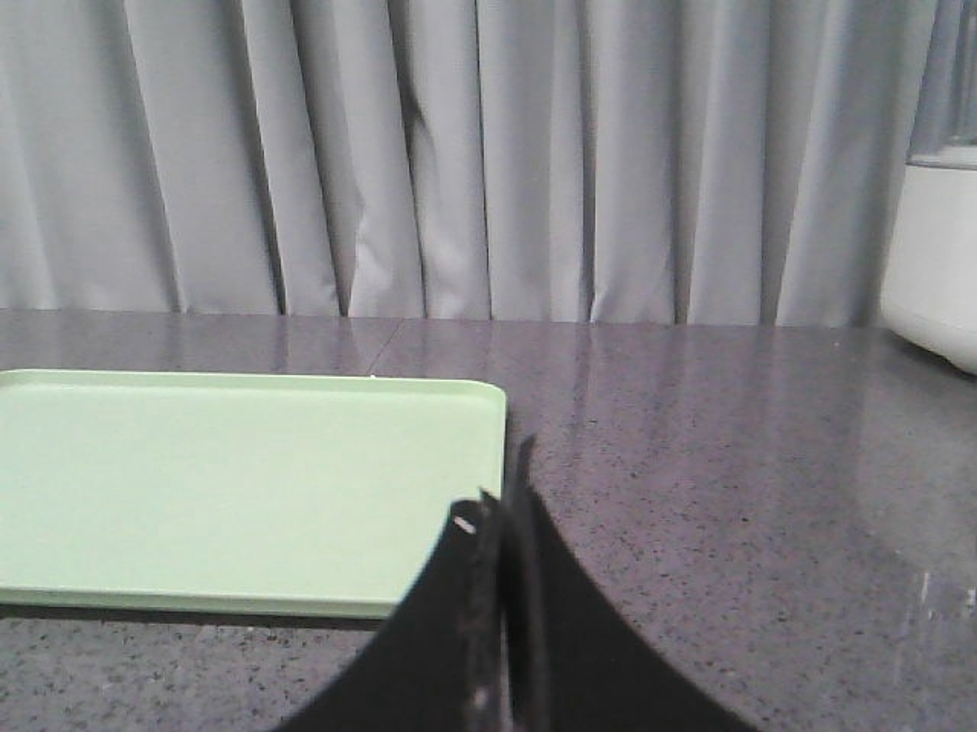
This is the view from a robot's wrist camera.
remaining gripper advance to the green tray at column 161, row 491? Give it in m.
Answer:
0.241
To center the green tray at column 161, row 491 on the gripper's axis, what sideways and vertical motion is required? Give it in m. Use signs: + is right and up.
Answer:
(-0.171, -0.136)
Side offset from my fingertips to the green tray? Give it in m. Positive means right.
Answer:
-0.171
